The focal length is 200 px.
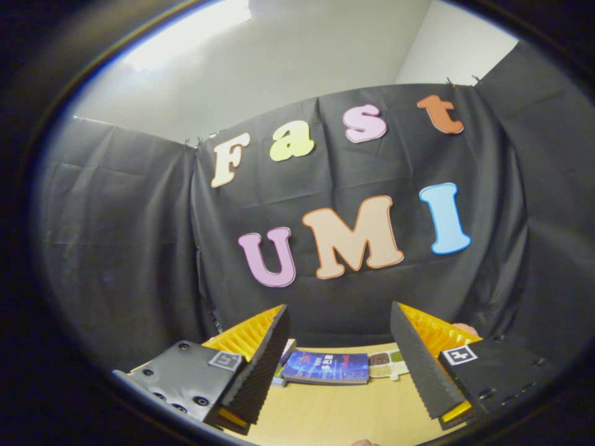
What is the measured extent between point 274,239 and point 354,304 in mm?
478

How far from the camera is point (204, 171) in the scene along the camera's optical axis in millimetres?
1153

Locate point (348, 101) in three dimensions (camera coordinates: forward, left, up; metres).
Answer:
(0.823, -0.209, 0.697)

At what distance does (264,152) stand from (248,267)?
66.2 cm

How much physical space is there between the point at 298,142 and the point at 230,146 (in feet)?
1.479

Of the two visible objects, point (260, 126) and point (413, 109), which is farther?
point (260, 126)

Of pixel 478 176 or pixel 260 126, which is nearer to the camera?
pixel 478 176

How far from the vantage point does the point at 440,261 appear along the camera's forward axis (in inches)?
24.69

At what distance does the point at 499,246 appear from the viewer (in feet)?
1.655

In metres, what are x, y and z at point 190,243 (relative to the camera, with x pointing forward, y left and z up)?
(1.076, 0.636, -0.124)

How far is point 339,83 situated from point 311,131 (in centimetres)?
88.4

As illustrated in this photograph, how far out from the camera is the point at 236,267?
3.333ft

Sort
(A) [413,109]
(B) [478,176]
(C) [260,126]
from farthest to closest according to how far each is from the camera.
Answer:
(C) [260,126] → (A) [413,109] → (B) [478,176]

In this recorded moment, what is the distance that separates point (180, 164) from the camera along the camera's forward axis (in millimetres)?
1084

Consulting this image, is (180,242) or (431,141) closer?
(431,141)

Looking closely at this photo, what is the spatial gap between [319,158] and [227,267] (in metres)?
0.779

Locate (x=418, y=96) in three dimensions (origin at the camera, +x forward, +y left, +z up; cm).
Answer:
(68.6, -53.9, 74.4)

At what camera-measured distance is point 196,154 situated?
118.8 cm

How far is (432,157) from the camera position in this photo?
661 mm

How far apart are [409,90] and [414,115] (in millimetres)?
214

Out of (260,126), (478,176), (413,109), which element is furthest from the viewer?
(260,126)

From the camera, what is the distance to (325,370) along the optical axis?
1.472 ft

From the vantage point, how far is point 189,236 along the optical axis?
108.2cm
